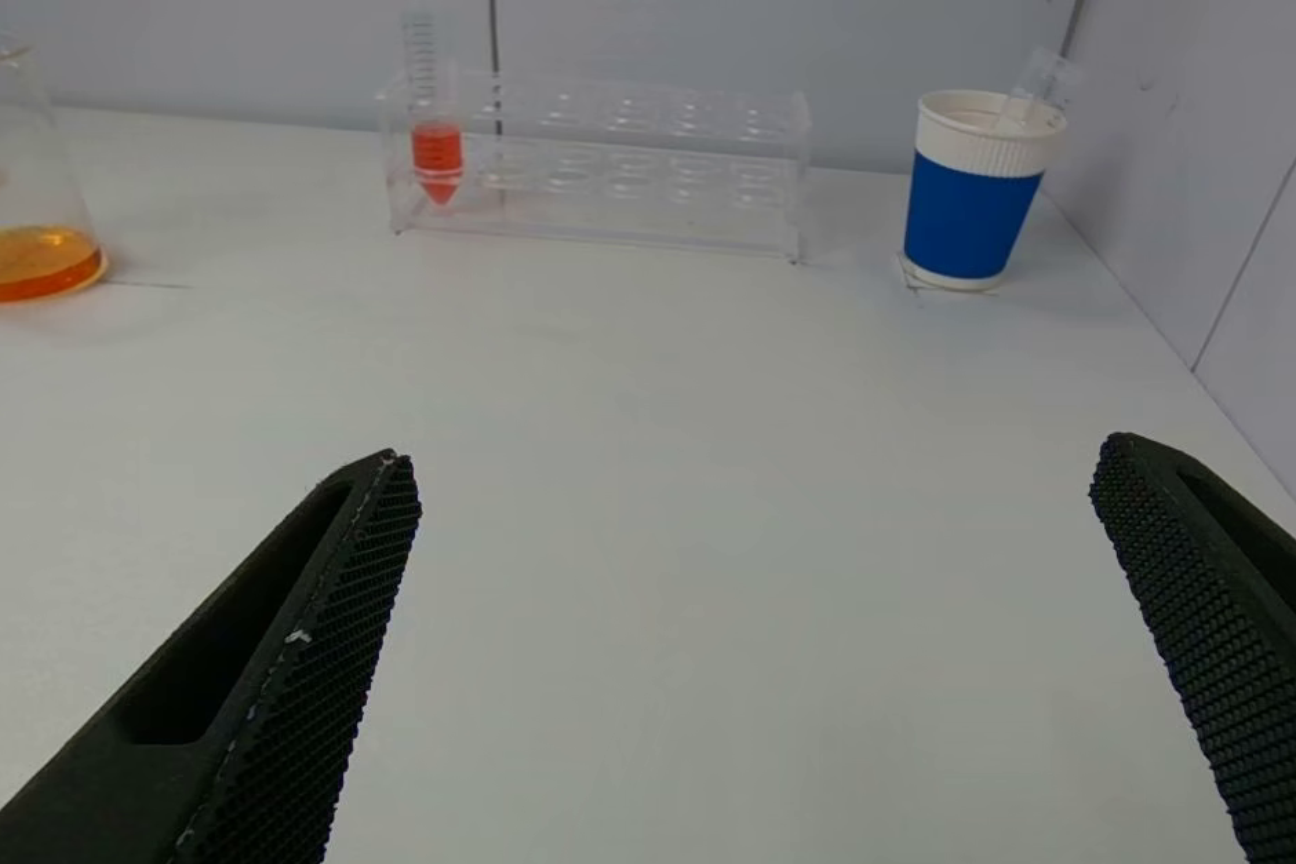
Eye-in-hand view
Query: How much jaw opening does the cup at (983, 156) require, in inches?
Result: 2.5 inches.
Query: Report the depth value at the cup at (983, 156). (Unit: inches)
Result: 17.9 inches.
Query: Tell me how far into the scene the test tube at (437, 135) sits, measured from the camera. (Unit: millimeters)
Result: 498 millimeters.
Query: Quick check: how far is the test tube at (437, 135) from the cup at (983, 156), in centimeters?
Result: 29.4 centimeters.
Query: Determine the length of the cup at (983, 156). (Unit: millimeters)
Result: 110 millimeters.
